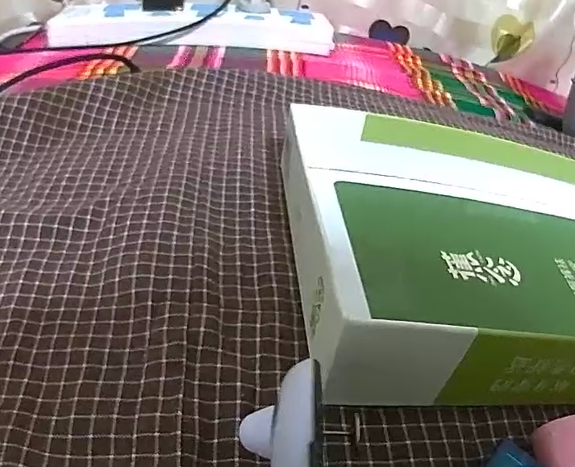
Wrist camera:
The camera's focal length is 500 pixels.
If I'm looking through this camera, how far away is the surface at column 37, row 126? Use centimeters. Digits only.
24

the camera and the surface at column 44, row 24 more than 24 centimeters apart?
Yes.

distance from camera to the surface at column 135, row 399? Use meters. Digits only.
0.13

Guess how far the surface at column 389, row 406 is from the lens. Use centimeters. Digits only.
14

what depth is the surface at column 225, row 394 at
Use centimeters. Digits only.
14

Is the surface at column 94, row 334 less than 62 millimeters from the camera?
No.

